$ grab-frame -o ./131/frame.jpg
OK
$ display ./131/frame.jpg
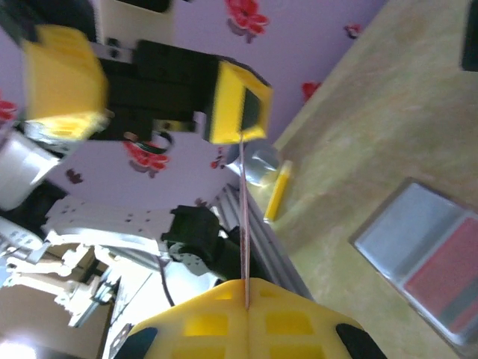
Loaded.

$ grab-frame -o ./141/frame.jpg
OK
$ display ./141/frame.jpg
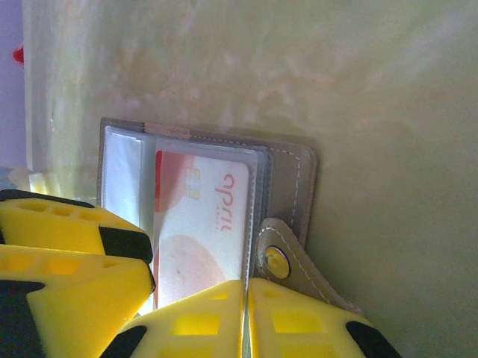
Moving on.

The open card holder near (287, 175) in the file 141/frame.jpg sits 8.9 centimetres from the camera.
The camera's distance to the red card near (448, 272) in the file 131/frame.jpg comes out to 24.3 centimetres.
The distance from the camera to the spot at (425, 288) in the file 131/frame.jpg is 25.0 centimetres.
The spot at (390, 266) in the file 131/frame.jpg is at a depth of 28.8 centimetres.
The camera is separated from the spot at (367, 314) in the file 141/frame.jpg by 7.4 centimetres.
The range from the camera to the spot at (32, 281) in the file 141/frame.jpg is 7.9 centimetres.
